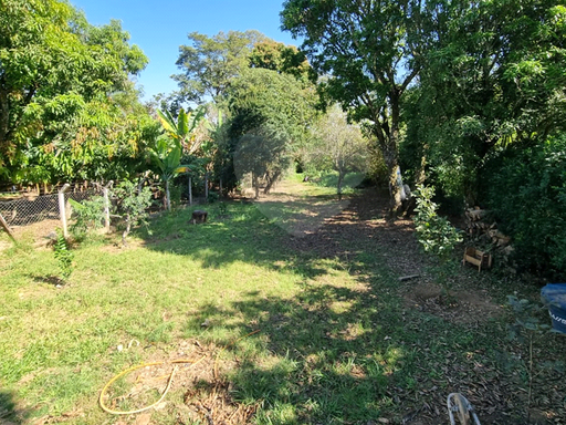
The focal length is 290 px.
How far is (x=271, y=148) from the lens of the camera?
41.0 ft

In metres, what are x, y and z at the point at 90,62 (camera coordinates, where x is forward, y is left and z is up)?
(7.78, 5.09, 4.03)

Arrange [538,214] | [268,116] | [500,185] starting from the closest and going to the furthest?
[538,214]
[500,185]
[268,116]

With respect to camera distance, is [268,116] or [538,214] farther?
[268,116]

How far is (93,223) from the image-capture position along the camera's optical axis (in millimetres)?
7663

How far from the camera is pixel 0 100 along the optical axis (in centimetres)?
726

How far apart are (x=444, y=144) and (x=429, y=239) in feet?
7.13

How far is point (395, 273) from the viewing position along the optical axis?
5480 millimetres

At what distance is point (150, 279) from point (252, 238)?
2942mm

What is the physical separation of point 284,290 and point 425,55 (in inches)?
227

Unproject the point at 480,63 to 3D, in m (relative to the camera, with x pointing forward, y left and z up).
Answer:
(4.95, -3.69, 2.78)

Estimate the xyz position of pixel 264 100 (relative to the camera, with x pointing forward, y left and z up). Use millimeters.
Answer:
(12266, 739, 4902)

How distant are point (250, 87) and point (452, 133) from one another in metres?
9.54

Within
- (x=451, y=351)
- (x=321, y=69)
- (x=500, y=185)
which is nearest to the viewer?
(x=451, y=351)

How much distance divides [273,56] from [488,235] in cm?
2297

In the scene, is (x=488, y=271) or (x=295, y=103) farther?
(x=295, y=103)

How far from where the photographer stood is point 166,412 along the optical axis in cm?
279

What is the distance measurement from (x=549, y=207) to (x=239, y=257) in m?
5.40

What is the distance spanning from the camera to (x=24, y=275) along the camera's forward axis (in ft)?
18.2

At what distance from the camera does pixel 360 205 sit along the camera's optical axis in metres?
12.3

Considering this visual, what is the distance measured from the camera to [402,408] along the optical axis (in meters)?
2.62

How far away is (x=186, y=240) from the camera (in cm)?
766

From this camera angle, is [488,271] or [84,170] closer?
[488,271]
